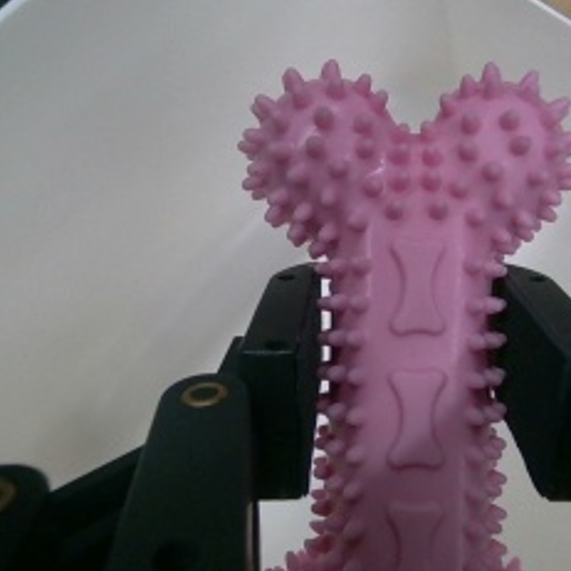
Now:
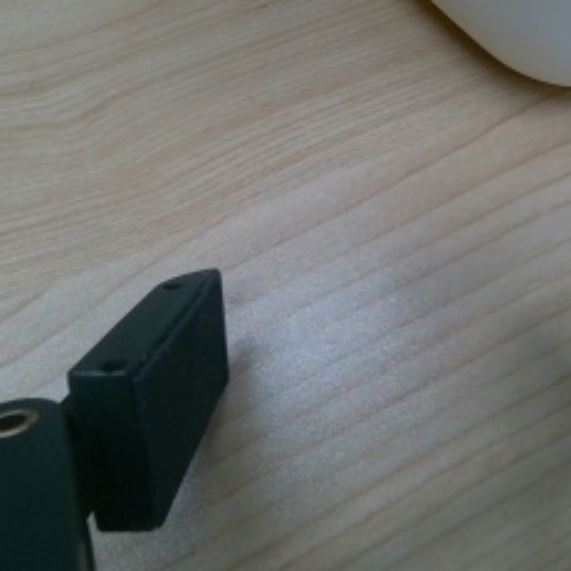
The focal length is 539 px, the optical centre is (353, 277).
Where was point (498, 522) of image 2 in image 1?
out of view
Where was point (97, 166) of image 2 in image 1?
out of view
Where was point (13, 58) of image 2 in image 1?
out of view
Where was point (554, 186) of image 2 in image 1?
out of view
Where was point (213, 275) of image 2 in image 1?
on the gripper
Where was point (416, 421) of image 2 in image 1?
out of view
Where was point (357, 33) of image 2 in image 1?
out of view
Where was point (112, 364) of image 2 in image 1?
on the gripper
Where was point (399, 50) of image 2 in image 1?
out of view
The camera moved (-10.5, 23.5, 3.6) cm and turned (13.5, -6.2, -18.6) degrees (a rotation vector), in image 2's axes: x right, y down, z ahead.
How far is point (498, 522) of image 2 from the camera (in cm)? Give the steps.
Match in image 1: out of view, so can't triangulate
Estimated depth ≈ 9.5 cm
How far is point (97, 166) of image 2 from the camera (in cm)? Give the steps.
Match in image 1: out of view, so can't triangulate
Estimated depth ≈ 13.2 cm
